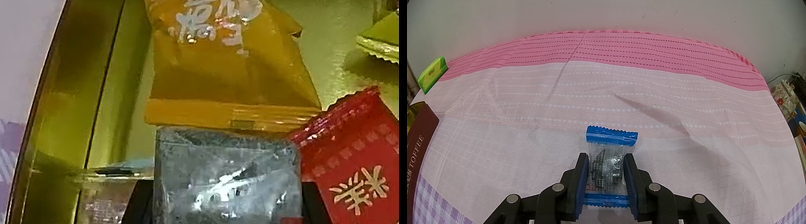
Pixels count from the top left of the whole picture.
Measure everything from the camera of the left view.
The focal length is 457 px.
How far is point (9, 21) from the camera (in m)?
0.208
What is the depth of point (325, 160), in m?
0.134
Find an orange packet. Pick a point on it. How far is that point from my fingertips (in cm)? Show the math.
Where the fingertips would meet: pixel (222, 191), depth: about 13.1 cm
Orange packet: pixel (222, 55), depth: about 15.6 cm
Forward = object depth - fingertip depth = 15.6 - 13.1 = 2.5 cm
Right of the fingertips: about 0.0 cm
Down from the fingertips: about -4.1 cm
Distance = sqrt(forward^2 + right^2 + down^2) = sqrt(2.5^2 + 0.0^2 + (-4.1)^2) = 4.8 cm
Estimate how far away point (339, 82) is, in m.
0.179
